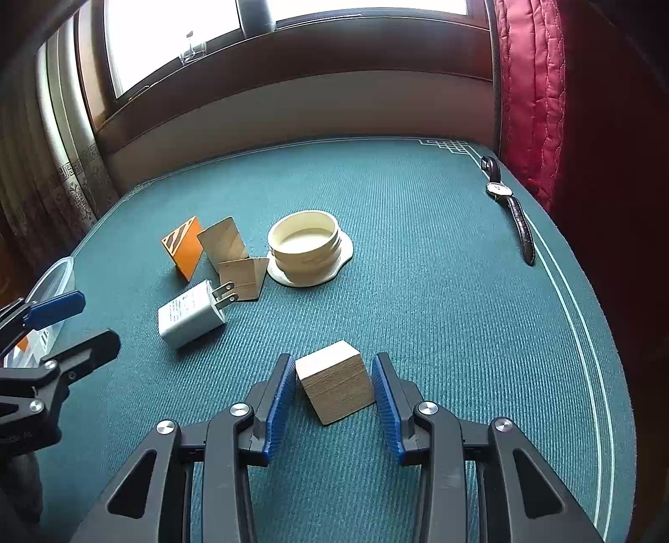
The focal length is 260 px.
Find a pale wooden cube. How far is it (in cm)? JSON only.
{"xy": [336, 381], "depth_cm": 10.9}
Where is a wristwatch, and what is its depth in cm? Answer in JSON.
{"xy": [512, 208], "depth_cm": 17.5}
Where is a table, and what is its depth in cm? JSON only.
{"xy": [460, 292], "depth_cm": 14.7}
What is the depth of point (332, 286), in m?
0.164
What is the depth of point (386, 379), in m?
0.098
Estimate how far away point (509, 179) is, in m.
0.236
